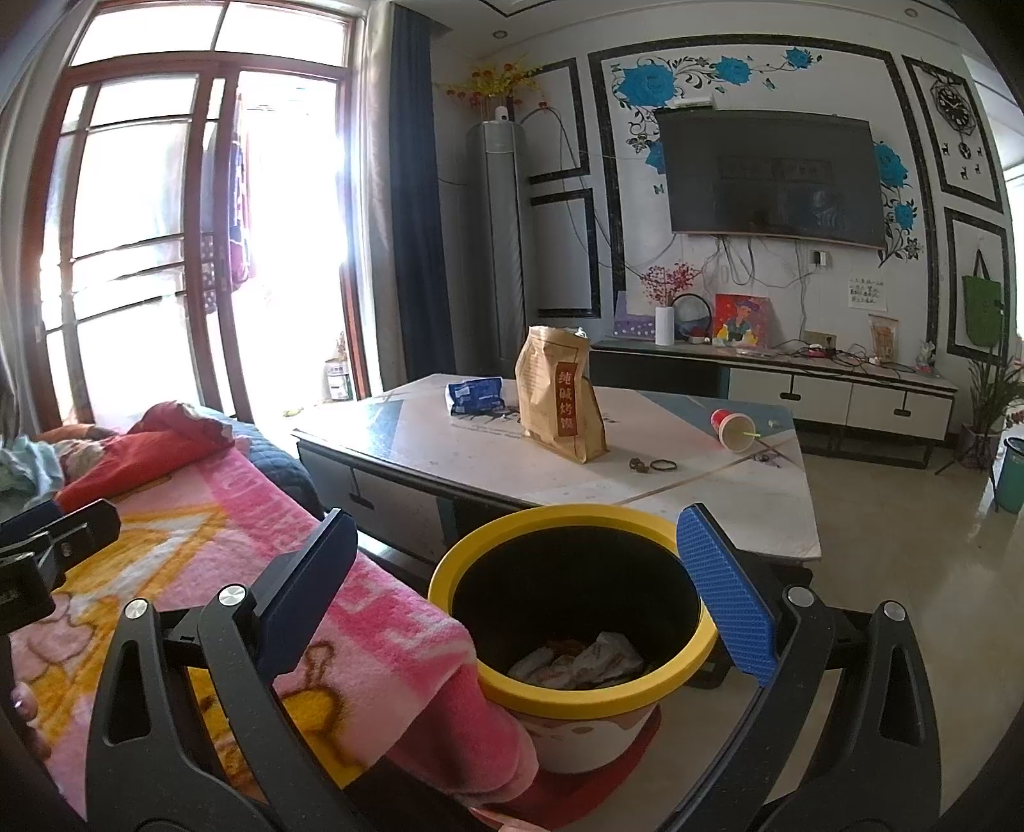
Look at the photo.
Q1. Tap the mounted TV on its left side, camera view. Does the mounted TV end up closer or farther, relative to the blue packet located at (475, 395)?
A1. farther

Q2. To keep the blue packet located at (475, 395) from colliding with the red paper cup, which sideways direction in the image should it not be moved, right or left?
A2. right

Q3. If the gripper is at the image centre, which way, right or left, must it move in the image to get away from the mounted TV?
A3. left

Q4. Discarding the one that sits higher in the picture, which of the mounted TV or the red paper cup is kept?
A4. the red paper cup

